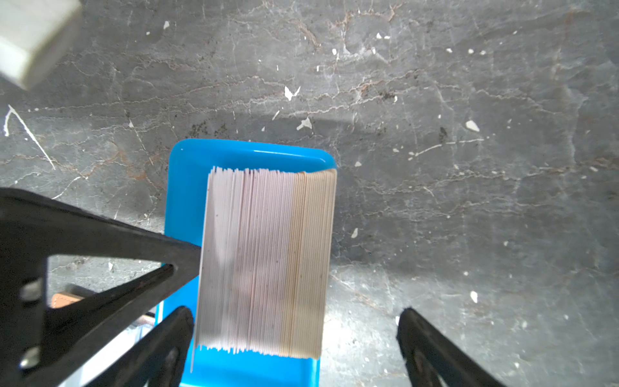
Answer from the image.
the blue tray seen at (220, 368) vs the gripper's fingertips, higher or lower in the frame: Lower.
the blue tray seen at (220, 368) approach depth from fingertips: 0.009 meters.
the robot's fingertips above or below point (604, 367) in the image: Above.
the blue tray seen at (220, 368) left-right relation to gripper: Left.
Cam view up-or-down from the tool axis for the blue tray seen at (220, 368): Down.
